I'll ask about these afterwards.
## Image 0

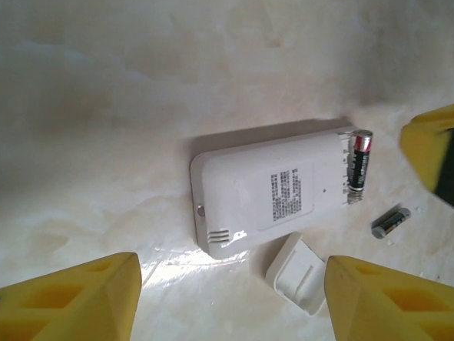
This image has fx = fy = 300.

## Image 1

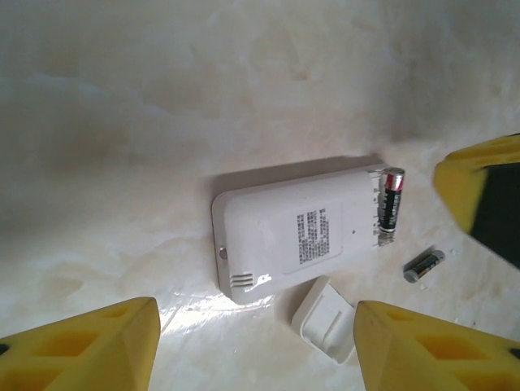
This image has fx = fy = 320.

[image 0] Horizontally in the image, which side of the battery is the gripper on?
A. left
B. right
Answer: A
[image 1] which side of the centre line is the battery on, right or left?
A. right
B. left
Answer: A
